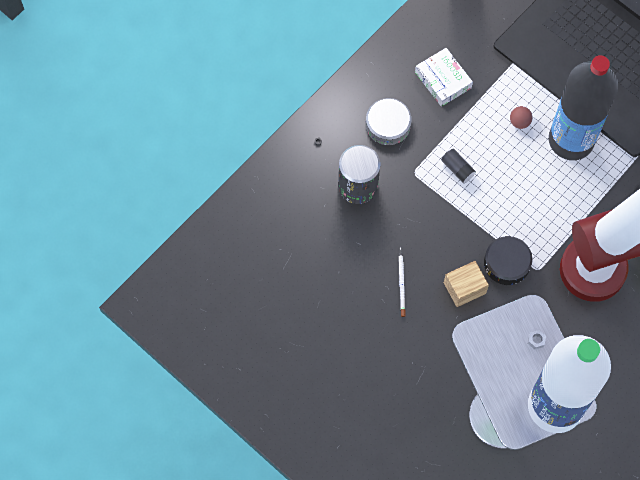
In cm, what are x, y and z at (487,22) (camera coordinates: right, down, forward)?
(32.4, -42.1, 301.2)

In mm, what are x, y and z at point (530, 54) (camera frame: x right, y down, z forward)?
(403, -355, 2974)

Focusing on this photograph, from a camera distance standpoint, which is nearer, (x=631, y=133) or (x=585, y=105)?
(x=585, y=105)

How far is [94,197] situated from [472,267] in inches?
50.32

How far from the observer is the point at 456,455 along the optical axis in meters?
2.711

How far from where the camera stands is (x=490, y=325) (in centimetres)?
248.4

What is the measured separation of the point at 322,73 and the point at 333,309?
1199 mm

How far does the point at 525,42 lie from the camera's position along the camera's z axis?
2.983 meters

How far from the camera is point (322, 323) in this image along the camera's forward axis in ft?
9.168

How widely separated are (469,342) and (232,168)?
1424 millimetres

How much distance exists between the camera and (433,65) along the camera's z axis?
2.947 meters

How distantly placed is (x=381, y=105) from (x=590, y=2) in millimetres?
471

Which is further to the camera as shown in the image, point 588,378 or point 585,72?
point 585,72

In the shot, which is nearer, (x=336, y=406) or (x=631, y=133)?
(x=336, y=406)

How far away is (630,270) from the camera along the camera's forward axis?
283.4 centimetres

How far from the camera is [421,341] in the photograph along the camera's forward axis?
9.134 ft

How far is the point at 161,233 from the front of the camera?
3721 mm
